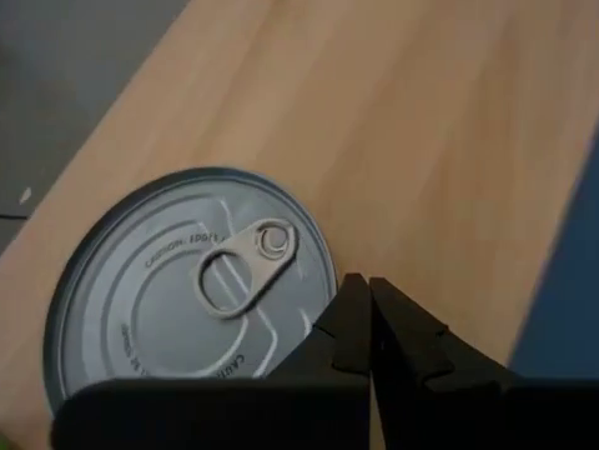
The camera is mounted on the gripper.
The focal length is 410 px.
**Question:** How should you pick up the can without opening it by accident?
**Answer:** Grip it firmly around its sides and keep clear of the pull tab on the lid.

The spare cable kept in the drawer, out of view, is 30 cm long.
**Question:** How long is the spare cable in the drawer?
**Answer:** The spare cable is 30 cm long.

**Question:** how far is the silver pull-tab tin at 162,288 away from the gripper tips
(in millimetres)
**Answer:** 67 millimetres

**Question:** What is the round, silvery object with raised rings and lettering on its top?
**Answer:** It is a metal can seen from above.

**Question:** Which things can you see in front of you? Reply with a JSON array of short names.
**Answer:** ["metal can with a pull tab", "light wooden surface", "blue area at the right edge", "grey area in the top left corner", "black gripper"]

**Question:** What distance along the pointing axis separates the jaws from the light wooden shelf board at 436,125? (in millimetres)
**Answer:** 58 millimetres

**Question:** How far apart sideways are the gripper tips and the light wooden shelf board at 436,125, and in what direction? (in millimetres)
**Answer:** 26 millimetres to the right

